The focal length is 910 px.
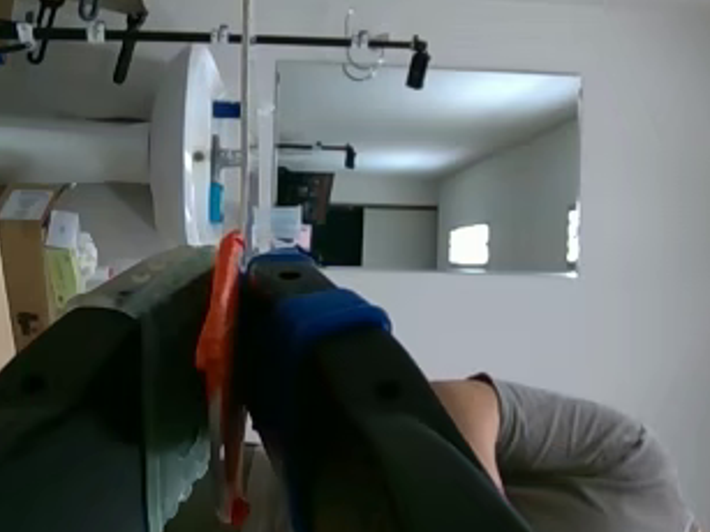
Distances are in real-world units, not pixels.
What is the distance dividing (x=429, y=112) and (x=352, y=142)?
11.23 inches

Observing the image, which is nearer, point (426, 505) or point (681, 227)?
point (426, 505)

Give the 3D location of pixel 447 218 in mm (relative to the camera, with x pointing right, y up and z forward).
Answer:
(284, 148, 2825)

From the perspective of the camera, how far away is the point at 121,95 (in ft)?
7.711

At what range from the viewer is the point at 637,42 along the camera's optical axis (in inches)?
98.07

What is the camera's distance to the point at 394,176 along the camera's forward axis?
9.042ft

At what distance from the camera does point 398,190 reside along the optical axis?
275.2 centimetres

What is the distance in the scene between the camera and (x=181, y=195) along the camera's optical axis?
2.159 m

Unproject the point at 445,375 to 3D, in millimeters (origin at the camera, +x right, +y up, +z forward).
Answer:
(242, -297, 2475)

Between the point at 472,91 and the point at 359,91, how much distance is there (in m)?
0.317

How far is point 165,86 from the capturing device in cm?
215.6

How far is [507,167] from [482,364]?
658 mm

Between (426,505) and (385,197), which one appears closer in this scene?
(426,505)

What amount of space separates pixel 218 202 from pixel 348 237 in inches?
18.53

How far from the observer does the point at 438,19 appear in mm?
2463

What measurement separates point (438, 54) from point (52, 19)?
1012mm

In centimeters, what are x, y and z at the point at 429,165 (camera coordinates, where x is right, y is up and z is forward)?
(23.0, 31.8, 286.1)

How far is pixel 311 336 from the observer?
0.314 ft

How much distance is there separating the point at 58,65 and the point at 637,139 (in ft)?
5.126

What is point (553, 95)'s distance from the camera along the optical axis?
8.303 ft
